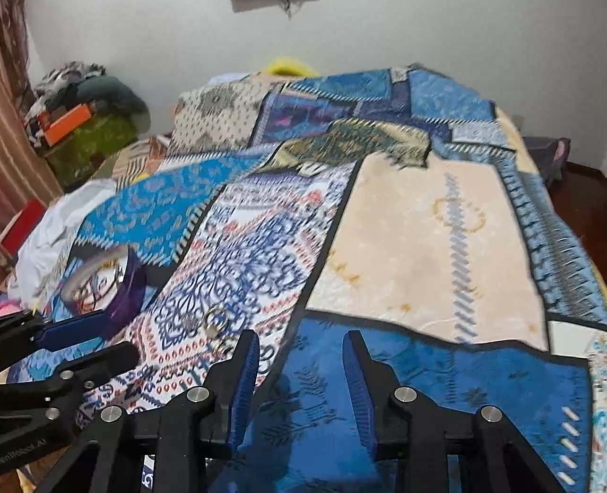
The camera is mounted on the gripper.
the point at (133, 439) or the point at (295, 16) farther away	point at (295, 16)
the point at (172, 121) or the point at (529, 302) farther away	point at (172, 121)
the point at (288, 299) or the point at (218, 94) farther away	point at (218, 94)
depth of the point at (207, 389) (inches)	2.9
